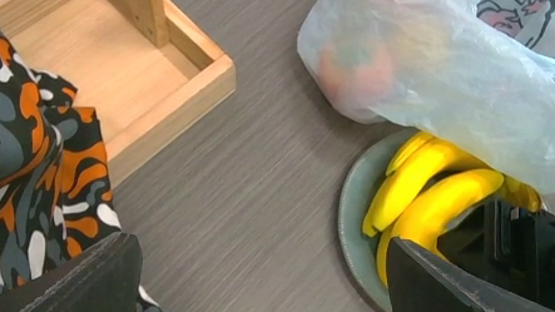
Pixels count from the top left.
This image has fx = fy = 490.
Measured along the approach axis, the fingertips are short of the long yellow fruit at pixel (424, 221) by 6.5 in.
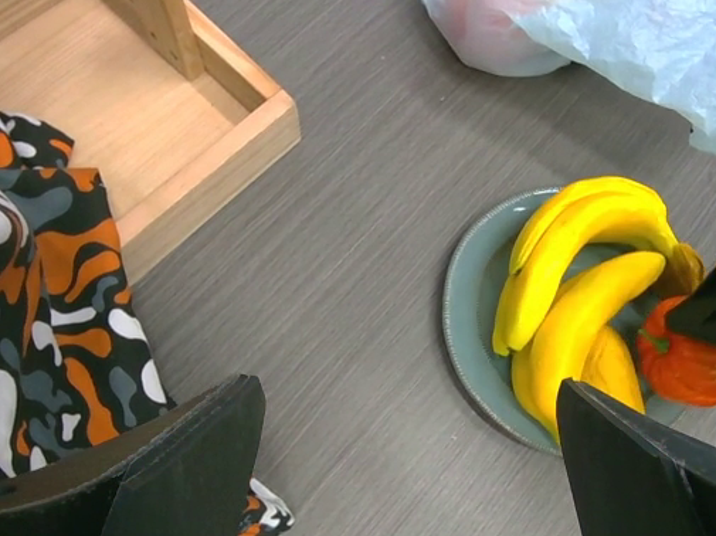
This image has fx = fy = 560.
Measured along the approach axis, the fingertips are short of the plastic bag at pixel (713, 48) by 11.9 in.
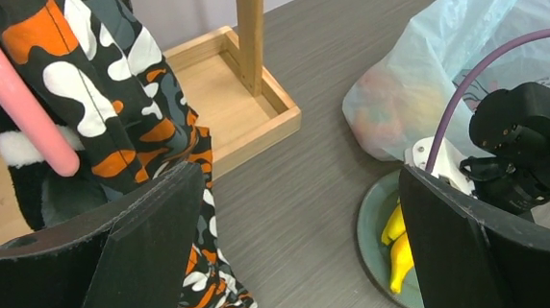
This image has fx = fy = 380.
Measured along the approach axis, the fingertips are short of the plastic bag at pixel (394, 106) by 10.9 in.
